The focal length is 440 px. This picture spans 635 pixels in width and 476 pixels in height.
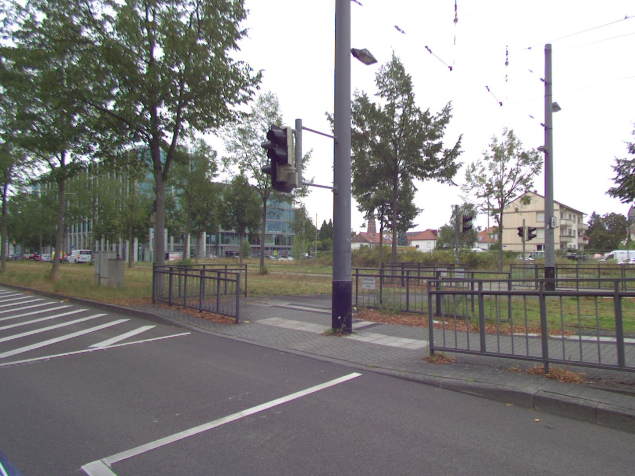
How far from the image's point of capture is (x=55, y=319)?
9.78 metres

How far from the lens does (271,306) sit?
1064 cm

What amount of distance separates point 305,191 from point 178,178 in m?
11.6

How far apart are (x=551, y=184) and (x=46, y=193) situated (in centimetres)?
6645

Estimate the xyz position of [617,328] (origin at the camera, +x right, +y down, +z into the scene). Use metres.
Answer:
(5.05, 1.48, 7.09)

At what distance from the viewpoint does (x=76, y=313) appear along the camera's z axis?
34.9 ft

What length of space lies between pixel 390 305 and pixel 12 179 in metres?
27.2

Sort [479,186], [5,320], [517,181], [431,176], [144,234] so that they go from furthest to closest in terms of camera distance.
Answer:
[144,234] > [517,181] > [479,186] > [431,176] > [5,320]

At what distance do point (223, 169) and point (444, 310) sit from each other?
20740 millimetres

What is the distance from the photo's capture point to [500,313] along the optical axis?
8856 millimetres

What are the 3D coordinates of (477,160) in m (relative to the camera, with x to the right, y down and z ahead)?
(11.04, -5.20, 29.69)

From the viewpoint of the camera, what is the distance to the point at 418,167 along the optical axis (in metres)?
21.1

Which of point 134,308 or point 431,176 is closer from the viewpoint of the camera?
point 134,308

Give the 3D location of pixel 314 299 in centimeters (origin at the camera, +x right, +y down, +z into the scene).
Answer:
(-7, 165, 1226)

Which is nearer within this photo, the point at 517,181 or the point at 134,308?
the point at 134,308

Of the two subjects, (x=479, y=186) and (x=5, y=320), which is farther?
(x=479, y=186)

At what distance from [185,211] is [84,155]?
145 feet

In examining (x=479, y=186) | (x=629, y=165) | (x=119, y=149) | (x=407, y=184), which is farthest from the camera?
(x=407, y=184)

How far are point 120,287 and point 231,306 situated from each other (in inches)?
226

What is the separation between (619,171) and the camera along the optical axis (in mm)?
22810

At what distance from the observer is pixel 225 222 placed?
49.5m

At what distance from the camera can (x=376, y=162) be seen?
60.7 ft

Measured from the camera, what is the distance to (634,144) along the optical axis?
2252 cm
